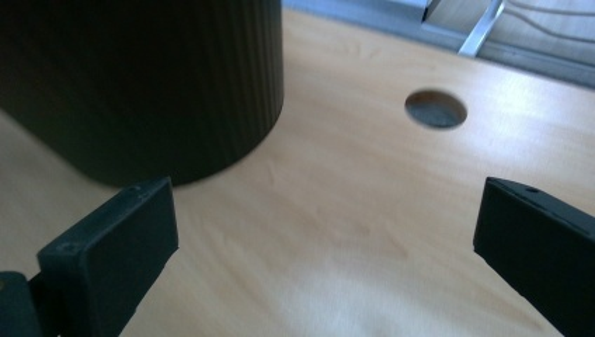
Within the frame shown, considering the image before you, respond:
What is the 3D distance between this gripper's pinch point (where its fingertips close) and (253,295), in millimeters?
96

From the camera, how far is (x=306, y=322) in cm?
16.4

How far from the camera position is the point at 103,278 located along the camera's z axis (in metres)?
0.057

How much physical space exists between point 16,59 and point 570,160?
1.080ft

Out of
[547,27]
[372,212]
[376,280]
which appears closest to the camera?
[376,280]

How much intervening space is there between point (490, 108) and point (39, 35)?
0.961ft

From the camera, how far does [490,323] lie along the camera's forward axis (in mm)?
158

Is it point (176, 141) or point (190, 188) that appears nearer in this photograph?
point (176, 141)

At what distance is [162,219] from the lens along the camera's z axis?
0.254ft

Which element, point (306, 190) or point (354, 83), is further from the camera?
point (354, 83)

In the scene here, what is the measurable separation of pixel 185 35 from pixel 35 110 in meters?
0.092

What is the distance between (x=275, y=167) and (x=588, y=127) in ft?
0.788

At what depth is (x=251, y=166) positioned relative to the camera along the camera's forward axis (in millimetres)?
228

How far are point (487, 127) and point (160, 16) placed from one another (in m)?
0.237

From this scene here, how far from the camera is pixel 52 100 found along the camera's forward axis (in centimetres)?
15.1

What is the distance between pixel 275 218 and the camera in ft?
0.659

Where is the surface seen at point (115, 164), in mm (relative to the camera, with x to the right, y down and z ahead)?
(-117, -2, 196)

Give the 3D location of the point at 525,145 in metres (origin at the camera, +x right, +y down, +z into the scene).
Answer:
(0.170, -0.017, 0.225)

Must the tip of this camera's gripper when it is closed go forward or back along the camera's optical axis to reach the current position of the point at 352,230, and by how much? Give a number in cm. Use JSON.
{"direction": "forward", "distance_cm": 8.1}

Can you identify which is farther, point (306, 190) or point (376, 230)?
point (306, 190)

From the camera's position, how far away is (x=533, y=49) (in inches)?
52.10

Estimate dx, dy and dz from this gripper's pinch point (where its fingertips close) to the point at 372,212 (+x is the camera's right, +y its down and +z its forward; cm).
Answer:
(4.1, 2.3, 8.7)

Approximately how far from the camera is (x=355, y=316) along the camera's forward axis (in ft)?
0.537

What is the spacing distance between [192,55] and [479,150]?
205 mm

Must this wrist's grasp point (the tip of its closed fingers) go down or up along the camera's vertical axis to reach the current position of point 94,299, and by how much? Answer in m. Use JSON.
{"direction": "down", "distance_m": 0.018}

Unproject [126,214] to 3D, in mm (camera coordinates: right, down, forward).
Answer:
(-36, 10, 65)

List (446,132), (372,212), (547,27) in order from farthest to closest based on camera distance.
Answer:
(547,27) > (446,132) > (372,212)
